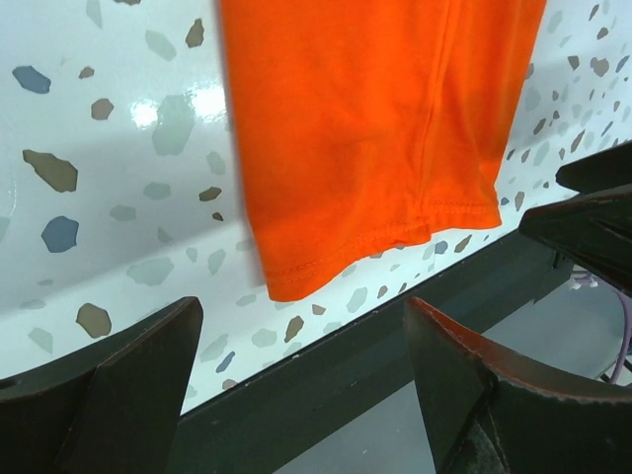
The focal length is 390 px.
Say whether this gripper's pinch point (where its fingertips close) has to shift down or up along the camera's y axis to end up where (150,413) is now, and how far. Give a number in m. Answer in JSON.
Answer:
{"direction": "down", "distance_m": 0.022}

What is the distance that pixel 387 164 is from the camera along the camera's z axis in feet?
0.697

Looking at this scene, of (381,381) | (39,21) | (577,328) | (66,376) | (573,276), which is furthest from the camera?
(577,328)

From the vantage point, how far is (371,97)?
0.185m

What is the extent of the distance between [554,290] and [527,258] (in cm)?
10.9

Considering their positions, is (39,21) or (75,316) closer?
(39,21)

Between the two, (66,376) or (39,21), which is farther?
(39,21)

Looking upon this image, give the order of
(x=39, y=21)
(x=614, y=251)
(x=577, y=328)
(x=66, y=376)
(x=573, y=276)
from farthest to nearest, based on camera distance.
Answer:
(x=577, y=328) > (x=573, y=276) > (x=614, y=251) > (x=39, y=21) > (x=66, y=376)

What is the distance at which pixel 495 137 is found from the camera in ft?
0.826

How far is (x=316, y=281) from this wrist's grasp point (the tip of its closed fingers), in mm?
58

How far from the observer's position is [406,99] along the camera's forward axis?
197 millimetres

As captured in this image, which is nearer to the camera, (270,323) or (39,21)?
(39,21)

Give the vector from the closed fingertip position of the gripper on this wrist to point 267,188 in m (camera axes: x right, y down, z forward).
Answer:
(-0.017, -0.049, 0.030)

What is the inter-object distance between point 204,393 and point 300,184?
14.1cm

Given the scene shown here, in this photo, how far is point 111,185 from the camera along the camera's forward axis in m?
0.151

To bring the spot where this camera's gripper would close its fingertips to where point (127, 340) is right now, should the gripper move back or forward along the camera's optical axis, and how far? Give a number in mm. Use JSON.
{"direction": "back", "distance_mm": 51}

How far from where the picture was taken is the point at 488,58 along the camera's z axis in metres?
0.218

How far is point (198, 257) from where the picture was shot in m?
0.186

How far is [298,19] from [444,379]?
0.141 m

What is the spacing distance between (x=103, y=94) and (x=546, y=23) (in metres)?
0.257

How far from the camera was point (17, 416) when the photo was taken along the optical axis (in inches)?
2.25

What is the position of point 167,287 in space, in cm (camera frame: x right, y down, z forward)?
(-7.5, 2.3, 18.5)

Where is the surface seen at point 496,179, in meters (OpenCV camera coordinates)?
(0.131, -0.046, 0.289)

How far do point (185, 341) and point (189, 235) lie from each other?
64 millimetres

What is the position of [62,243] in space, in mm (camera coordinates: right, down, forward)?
(-103, 1, 151)

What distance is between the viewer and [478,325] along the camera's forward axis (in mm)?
376
